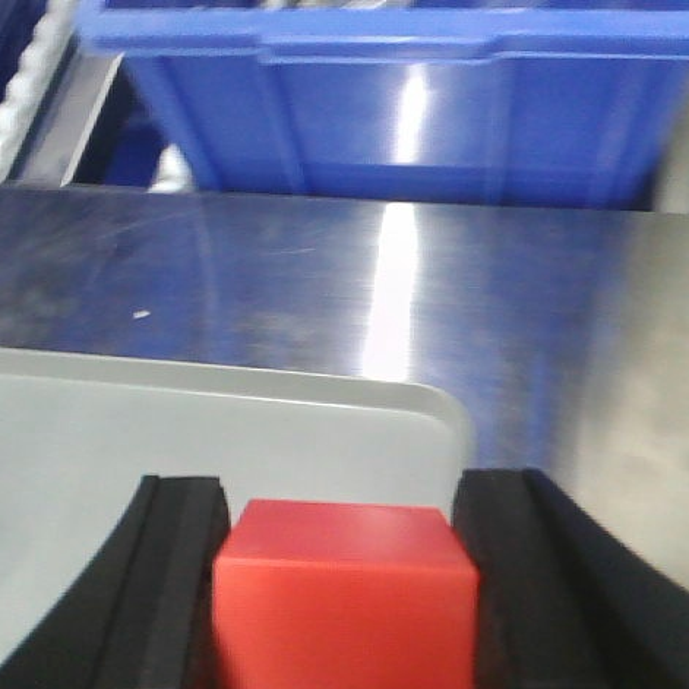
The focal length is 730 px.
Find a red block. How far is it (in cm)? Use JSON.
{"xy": [344, 603], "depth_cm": 9.0}
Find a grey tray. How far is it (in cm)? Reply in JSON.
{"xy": [35, 442], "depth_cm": 41.8}
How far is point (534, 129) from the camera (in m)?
0.430
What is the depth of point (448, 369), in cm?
40.8
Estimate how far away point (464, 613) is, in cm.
9.1
